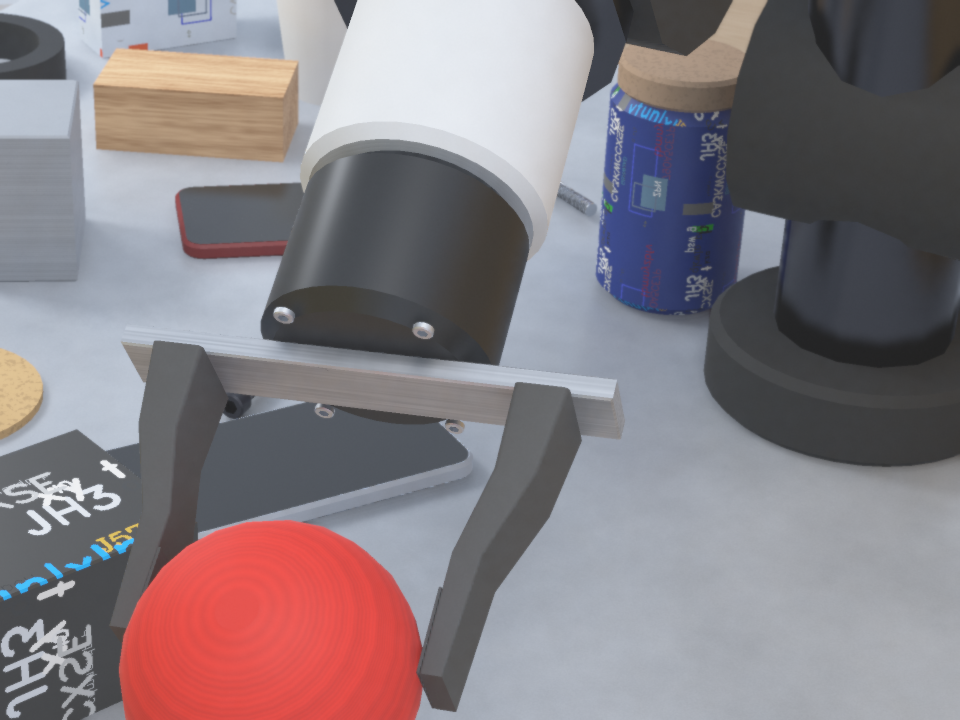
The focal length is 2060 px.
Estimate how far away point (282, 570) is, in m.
0.43
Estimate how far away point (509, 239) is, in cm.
49.7
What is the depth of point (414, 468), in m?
0.85
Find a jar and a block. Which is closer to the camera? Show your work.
Jar: at (670, 181), depth ~ 95.6 cm
Block: at (196, 105), depth ~ 112.2 cm
Depths: 95.6 < 112.2
Closer to the camera: jar
